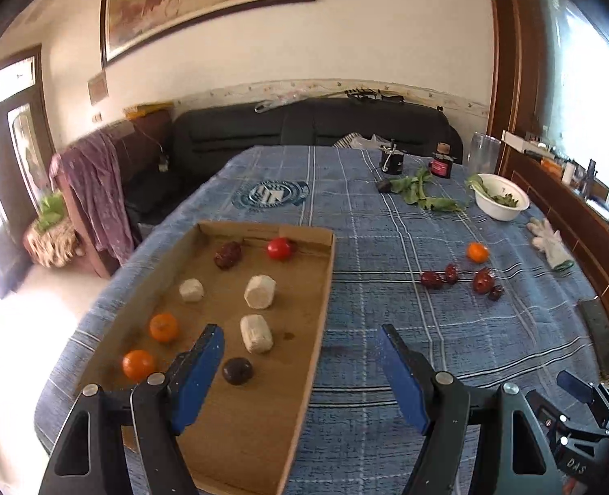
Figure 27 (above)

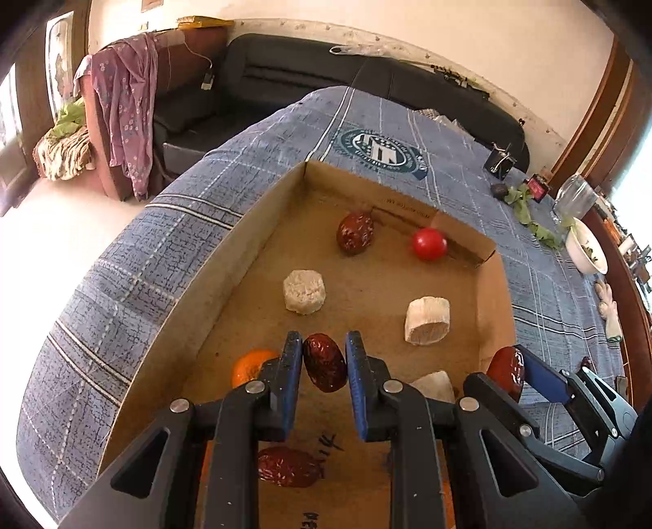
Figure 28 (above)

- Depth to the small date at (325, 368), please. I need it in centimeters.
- 10.6 centimeters.
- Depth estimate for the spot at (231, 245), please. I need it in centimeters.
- 14.2 centimeters.
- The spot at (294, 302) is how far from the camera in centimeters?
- 14.6 centimeters.
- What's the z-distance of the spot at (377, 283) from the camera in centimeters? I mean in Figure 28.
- 18.6 centimeters.
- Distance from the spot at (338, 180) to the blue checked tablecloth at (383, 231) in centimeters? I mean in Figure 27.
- 20.5 centimeters.
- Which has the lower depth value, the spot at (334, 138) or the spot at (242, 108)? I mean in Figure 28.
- The spot at (334, 138).
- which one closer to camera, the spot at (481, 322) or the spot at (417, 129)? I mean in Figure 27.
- The spot at (481, 322).
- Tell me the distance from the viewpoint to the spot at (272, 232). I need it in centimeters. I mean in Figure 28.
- 19.0 centimeters.
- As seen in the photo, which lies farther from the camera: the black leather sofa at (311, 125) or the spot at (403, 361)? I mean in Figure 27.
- The black leather sofa at (311, 125).
